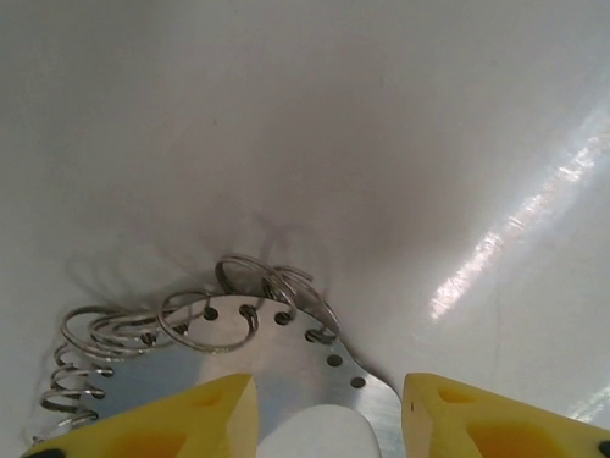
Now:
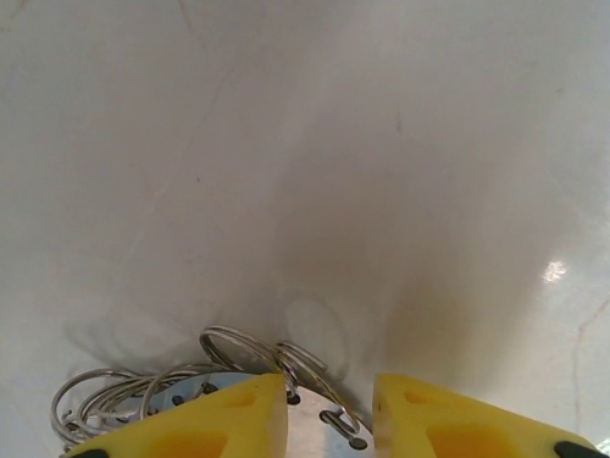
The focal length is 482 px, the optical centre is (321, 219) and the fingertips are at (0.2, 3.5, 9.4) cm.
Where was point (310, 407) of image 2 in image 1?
[298, 326]
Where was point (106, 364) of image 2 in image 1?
[98, 301]
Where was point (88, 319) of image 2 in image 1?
[91, 254]
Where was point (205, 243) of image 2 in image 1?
[216, 177]
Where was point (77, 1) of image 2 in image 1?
out of view
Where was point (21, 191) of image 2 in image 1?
[44, 128]
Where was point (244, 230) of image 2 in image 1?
[253, 165]
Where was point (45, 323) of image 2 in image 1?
[43, 259]
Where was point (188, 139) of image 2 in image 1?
[211, 87]
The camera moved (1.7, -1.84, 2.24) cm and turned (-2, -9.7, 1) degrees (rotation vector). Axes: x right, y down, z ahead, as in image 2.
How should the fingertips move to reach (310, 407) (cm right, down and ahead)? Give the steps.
Same point in image 1: (298, 326)
Lens distortion: small
Without the rotation = (298, 326) rotated by (2, 9.7, -1) degrees = (382, 309)
Shift in y = 309 - 407 = -98 px
Pixels from centre = 309 - 219 = 90 px
Depth = (focal length * move down - pixels from centre * move ahead) / shift = (482 * (-1.84) - 90 * 2.24) / (-98) = (-886.88 - 201.6) / (-98) = -1088.48 / (-98) = 11.1 cm
Right of the camera = (x - centre x) * depth / focal length = (310 - 321) * 11.1 / 482 = -0.3 cm
Down from the camera = (y - centre y) * depth / focal length = (407 - 219) * 11.1 / 482 = 4.3 cm
Offset = (right, down, depth) - fingertips = (-0.3, 4.3, 11.1) - (0.2, 3.5, 9.4) = (-0.5, 0.8, 1.7) cm
Between the fingers? maybe
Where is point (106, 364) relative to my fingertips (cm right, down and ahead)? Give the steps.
Same point in image 1: (98, 301)
Lens distortion: small
Without the rotation = (98, 301) rotated by (2, 9.7, -1) degrees = (193, 282)
Shift in x = 193 - 106 = 87 px
Pixels from centre = 193 - 321 = -128 px
Depth = (focal length * move right - pixels from centre * move ahead) / shift = (482 * 1.7 - (-128) * 2.24) / 87 = (819.4 - (-286.72)) / 87 = 1106.12 / 87 = 12.7 cm
Right of the camera = (x - centre x) * depth / focal length = (106 - 321) * 12.7 / 482 = -5.7 cm
Down from the camera = (y - centre y) * depth / focal length = (364 - 219) * 12.7 / 482 = 3.8 cm
Offset = (right, down, depth) - fingertips = (-5.7, 3.8, 12.7) - (0.2, 3.5, 9.4) = (-5.9, 0.3, 3.3) cm
Between the fingers? no
